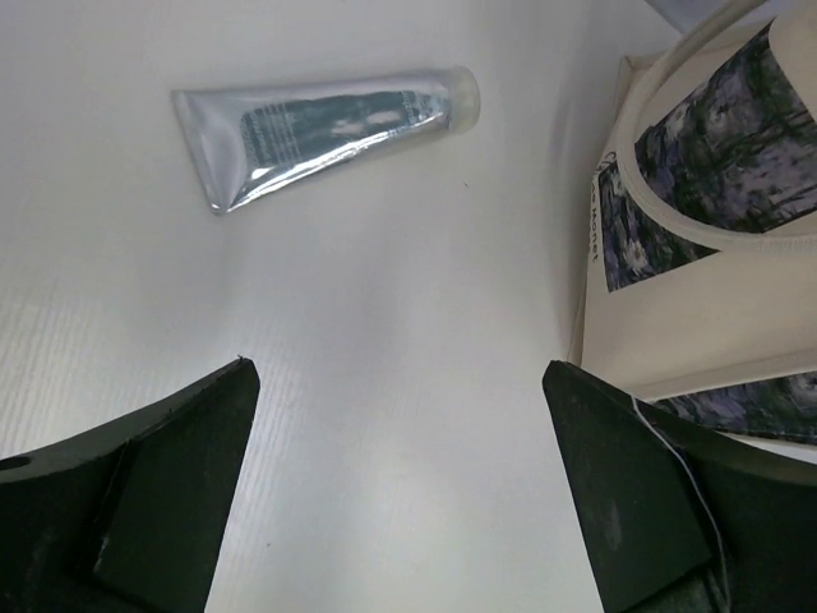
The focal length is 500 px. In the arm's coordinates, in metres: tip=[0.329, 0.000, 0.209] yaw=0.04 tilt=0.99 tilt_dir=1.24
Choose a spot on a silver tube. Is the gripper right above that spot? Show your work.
Silver tube: at (257, 139)
Going straight down, the gripper lands at: (255, 346)
Error right in the picture ≈ -0.006 m
Error up in the picture ≈ 0.129 m
Picture right, in the arm's axes = (cos(yaw), sin(yaw)) = (cos(0.04), sin(0.04)) = (0.999, 0.040)
Picture up, in the arm's axes = (-sin(yaw), cos(yaw)) = (-0.040, 0.999)
Move = error right × picture right + error up × picture up = -0.006 × (0.999, 0.040) + 0.129 × (-0.040, 0.999) = (-0.011, 0.129) m
Goal = tip + move = (0.329, 0.000) + (-0.011, 0.129) = (0.318, 0.129) m
Distance to move = √((-0.011)² + 0.129²) = 0.129 m
Lined up (within 0.02 m)? 0.129 ≥ 0.02, so no
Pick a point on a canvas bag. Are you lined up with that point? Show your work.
Canvas bag: at (702, 300)
Going straight down, the gripper lands at: (255, 346)
Error right in the picture ≈ 0.266 m
Error up in the picture ≈ 0.034 m
Picture right, in the arm's axes = (cos(yaw), sin(yaw)) = (cos(0.04), sin(0.04)) = (0.999, 0.040)
Picture up, in the arm's axes = (-sin(yaw), cos(yaw)) = (-0.040, 0.999)
Move = error right × picture right + error up × picture up = 0.266 × (0.999, 0.040) + 0.034 × (-0.040, 0.999) = (0.264, 0.045) m
Goal = tip + move = (0.329, 0.000) + (0.264, 0.045) = (0.593, 0.045) m
Distance to move = √(0.264² + 0.045²) = 0.268 m
Lined up (within 0.02 m)? 0.268 ≥ 0.02, so no
